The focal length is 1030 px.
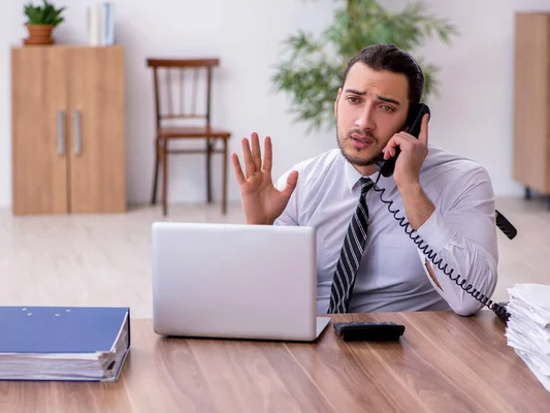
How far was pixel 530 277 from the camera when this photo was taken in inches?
194

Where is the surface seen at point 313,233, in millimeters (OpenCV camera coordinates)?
(69, 49, 1871)

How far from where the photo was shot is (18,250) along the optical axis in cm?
550

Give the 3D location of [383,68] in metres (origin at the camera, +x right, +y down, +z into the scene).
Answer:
(0.26, -0.33, 2.48)

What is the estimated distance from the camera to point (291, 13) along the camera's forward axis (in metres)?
6.80

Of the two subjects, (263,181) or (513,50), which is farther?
(513,50)

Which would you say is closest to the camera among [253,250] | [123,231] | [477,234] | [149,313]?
[253,250]

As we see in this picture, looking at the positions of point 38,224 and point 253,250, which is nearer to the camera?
point 253,250

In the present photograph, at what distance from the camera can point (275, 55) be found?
6.81m

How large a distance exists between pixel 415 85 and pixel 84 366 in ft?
3.85

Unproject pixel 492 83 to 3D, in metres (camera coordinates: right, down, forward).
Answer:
(1.48, -0.84, 7.02)

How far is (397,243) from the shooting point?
2.48m

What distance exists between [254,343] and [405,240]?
2.10ft

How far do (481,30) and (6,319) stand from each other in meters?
5.54

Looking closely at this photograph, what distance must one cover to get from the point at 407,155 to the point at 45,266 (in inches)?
126

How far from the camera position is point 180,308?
196cm

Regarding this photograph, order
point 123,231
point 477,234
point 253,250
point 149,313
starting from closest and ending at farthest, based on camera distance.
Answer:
1. point 253,250
2. point 477,234
3. point 149,313
4. point 123,231

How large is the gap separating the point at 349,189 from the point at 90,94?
4053 mm

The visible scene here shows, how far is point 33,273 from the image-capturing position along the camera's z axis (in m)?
5.01

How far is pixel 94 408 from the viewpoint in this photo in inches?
64.7

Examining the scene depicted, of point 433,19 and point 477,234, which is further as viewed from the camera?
point 433,19

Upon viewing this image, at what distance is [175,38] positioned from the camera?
6.74 metres

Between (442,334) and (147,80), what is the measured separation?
16.5ft
